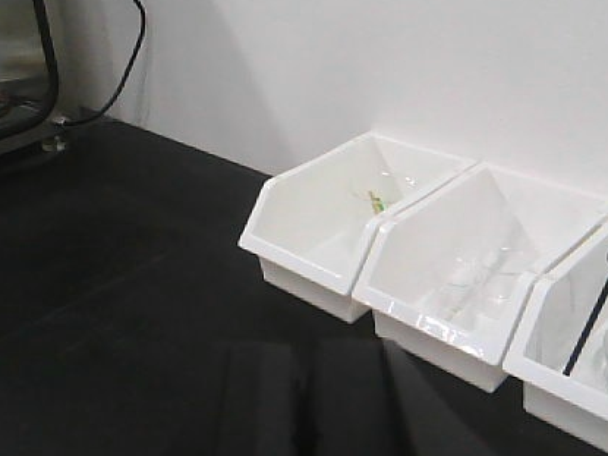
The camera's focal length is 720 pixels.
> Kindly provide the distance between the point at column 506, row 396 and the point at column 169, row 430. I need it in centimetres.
29.1 cm
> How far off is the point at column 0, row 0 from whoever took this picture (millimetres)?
1038 mm
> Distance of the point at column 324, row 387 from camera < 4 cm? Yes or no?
No
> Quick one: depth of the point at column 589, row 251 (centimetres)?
63.3 cm
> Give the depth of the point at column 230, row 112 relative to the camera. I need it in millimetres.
1070 mm
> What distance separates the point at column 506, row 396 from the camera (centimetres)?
63.9 cm
